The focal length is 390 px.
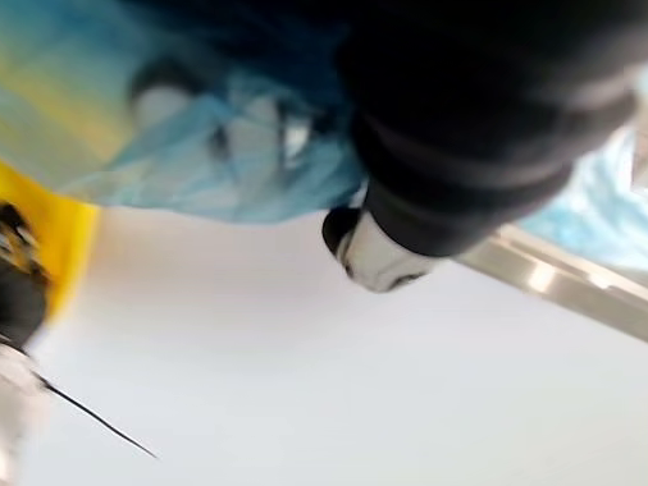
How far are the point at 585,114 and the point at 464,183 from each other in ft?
0.054

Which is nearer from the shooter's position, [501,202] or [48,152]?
[501,202]

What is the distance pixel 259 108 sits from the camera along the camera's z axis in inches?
3.36

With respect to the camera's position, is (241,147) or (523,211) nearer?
(523,211)

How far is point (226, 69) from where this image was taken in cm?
7.5

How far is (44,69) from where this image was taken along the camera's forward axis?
0.075m

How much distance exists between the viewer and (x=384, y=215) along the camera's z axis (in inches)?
2.83

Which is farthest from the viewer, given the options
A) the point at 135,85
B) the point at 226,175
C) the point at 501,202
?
the point at 226,175

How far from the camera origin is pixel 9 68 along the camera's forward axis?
7.5 cm

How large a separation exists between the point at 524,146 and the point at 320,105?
45 mm

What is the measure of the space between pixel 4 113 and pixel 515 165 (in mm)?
110

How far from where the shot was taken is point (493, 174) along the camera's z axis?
5.5 centimetres

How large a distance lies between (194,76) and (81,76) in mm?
25

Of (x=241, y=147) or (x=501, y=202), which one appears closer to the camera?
(x=501, y=202)

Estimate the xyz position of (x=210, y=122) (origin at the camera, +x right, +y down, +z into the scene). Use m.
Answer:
(-0.027, -0.029, 0.090)

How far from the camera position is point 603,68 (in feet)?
0.153

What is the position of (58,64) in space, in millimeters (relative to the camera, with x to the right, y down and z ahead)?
(-53, -35, 74)

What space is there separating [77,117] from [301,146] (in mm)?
54

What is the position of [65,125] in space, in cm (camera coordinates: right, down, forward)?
(-6.3, -2.9, 9.1)

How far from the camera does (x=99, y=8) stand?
0.061m

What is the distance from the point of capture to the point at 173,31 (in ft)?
0.222

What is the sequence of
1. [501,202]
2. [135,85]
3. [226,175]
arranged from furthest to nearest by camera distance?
[226,175], [135,85], [501,202]

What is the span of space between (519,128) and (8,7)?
0.079 m
